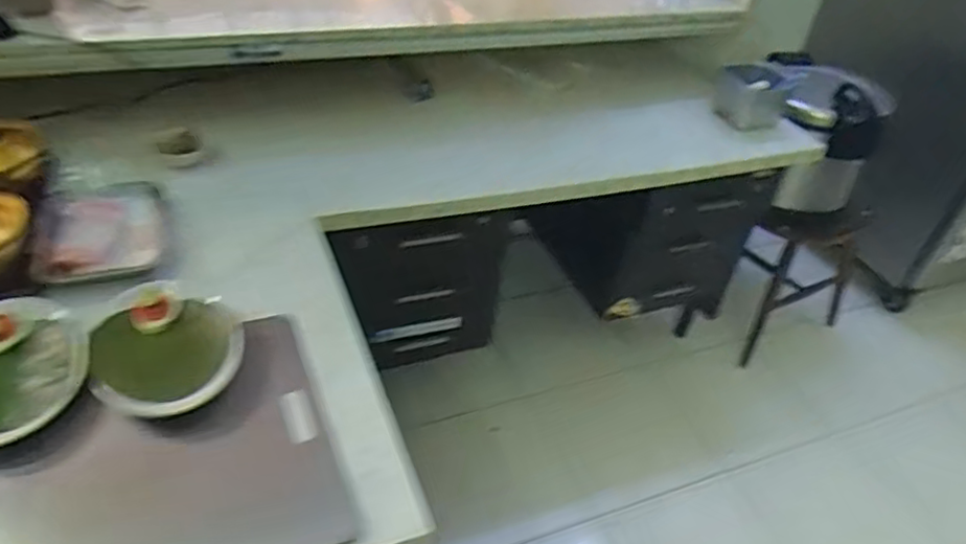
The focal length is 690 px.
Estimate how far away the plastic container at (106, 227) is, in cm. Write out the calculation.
Edges: (32, 244), (166, 225)
Physical size: about 22.5 cm
Apparent size = sqrt((166 - 32)^2 + (244 - 225)^2) = 135 px
Depth = focal length * physical size / apparent size = 690 * 22.5 / 135 = 115.0 cm
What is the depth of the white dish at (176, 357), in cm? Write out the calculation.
Edges: (89, 349), (245, 349)
Physical size: about 22.0 cm
Apparent size = 245 - 89 = 156 px
Depth = focal length * physical size / apparent size = 690 * 22.0 / 156 = 97.3 cm
